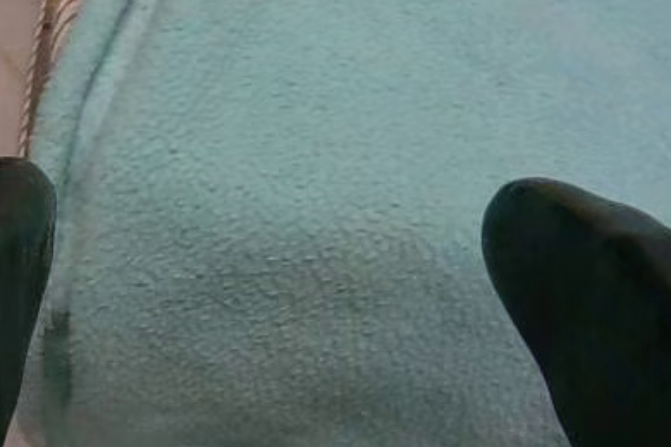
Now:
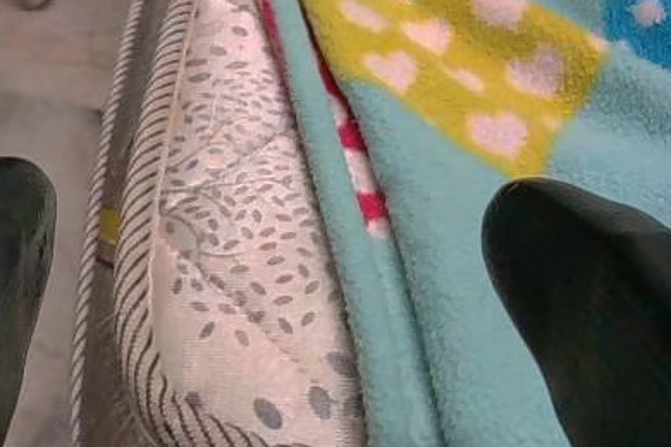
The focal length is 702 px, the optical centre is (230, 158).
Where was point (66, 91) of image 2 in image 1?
out of view
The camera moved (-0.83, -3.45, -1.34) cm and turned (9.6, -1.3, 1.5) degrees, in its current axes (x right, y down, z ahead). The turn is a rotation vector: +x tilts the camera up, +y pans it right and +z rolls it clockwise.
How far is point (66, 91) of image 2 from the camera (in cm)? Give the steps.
Same point in image 1: out of view, so can't triangulate
Estimated depth ≈ 85.4 cm
